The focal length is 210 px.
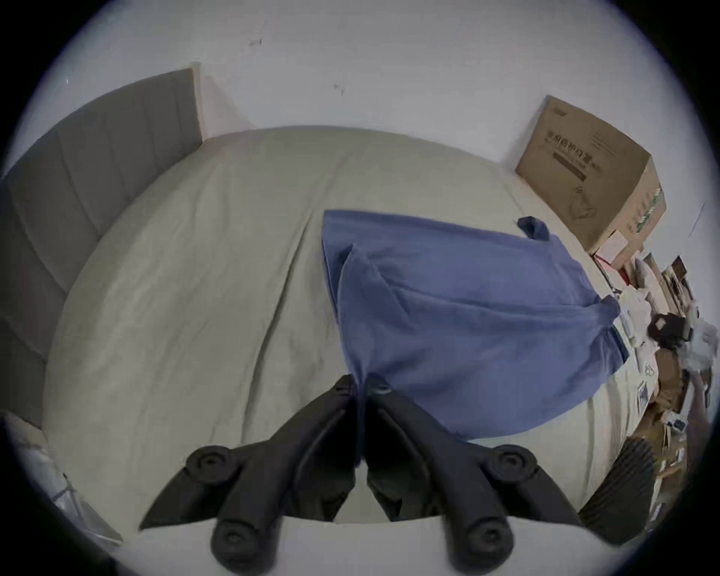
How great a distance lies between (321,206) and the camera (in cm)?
32.4

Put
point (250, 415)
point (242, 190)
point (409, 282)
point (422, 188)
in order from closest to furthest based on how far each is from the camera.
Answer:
point (250, 415) < point (409, 282) < point (242, 190) < point (422, 188)

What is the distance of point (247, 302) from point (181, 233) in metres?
0.20

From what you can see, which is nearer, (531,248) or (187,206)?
(187,206)

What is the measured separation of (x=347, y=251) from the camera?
0.883ft

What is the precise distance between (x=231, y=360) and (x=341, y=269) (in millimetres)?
155

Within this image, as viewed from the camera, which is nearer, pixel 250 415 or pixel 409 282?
pixel 250 415

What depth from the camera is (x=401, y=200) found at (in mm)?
366

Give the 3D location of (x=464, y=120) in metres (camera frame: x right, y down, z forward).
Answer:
(0.443, -0.721, 0.654)

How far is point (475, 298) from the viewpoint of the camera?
251 mm

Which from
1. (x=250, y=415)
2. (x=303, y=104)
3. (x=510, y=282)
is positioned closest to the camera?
(x=250, y=415)

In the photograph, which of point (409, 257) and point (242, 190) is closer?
point (409, 257)

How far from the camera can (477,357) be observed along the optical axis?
20.4 centimetres

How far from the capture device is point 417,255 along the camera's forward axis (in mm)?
283

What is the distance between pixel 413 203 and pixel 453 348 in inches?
10.70

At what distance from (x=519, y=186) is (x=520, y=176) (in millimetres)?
279

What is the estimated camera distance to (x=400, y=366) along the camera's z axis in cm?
19.1

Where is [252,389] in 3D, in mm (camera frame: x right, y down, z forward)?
(-95, 89, 159)

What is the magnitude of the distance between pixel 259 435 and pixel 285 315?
117mm

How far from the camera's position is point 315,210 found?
0.32m

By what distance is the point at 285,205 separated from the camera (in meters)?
0.32

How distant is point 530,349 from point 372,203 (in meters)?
0.33

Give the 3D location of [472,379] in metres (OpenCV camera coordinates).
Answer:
(0.115, 0.093, 0.187)
